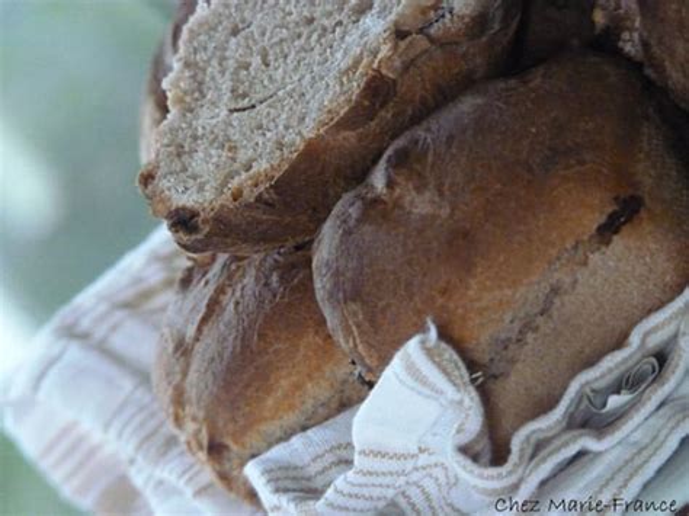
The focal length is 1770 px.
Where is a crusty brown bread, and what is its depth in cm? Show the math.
Location: (249, 361)
Opposite edges: (228, 489), (263, 256)
Apparent size = √((263 - 228)² + (489 - 256)²) = 236 px
Physical size ≈ 9.0 cm
Distance from the camera = focal length × physical size / apparent size = 1770 × 9.0 / 236 = 67.5 cm
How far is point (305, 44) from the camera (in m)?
0.674
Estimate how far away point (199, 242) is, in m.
0.669
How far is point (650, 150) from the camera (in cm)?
60.0
